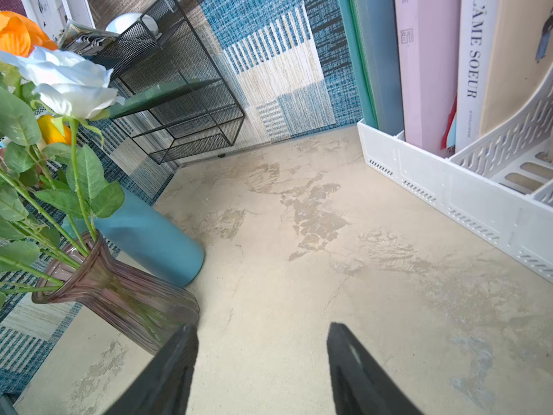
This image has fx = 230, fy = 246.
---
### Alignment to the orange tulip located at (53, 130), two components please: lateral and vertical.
In the plane perpendicular to the gripper's axis, the tool must move to align with the orange tulip located at (53, 130) by 0.277 meters to the left and 0.033 meters up.

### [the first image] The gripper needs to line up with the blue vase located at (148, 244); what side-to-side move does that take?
The off-center distance of the blue vase located at (148, 244) from the gripper centerline is 0.203 meters to the left.

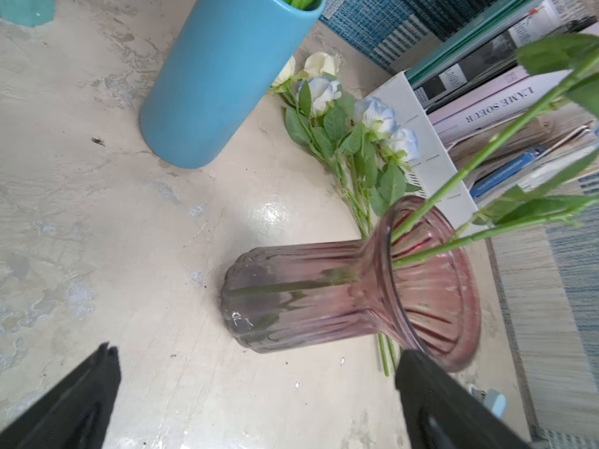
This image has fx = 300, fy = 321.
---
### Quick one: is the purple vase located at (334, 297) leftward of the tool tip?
no

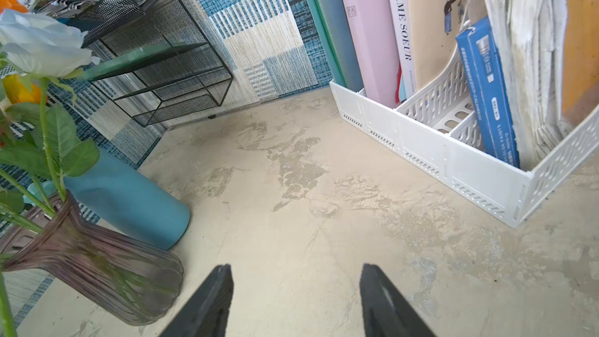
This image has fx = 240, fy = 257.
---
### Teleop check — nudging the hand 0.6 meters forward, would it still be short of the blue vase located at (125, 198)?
no

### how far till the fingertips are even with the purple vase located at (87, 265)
Projected onto the approach axis, the distance from the fingertips to the purple vase located at (87, 265) comes to 0.147 meters.

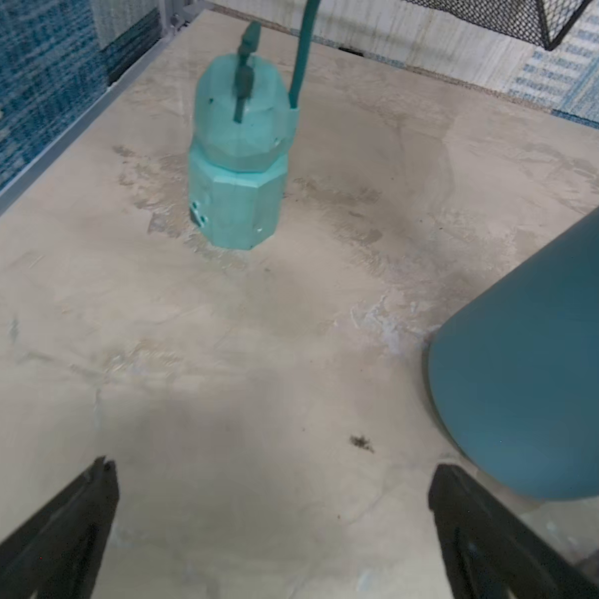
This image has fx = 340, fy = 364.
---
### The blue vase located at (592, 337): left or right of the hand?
To grasp the blue vase located at (592, 337), the jaws have to slide right.

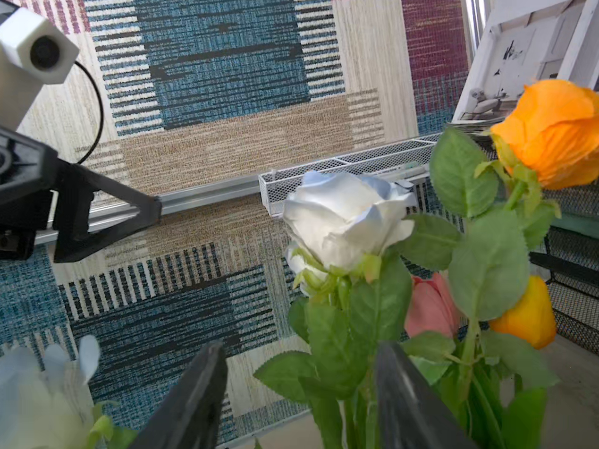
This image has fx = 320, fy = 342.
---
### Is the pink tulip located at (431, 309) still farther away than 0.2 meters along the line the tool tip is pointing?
no

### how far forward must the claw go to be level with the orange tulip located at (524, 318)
Measured along the approach axis, the fingertips are short of the orange tulip located at (524, 318) by 0.073 meters.

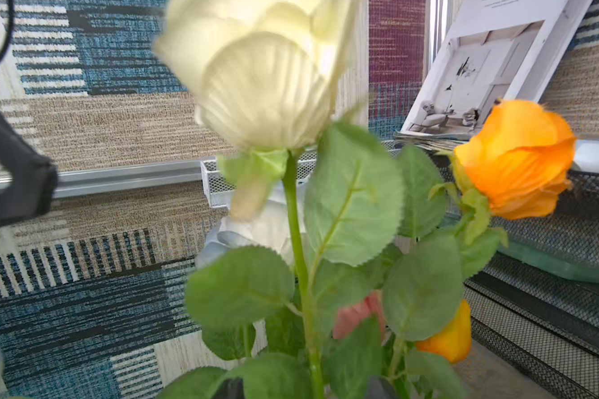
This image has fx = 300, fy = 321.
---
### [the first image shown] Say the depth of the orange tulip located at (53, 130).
The orange tulip located at (53, 130) lies at roughly 0.307 meters from the camera.

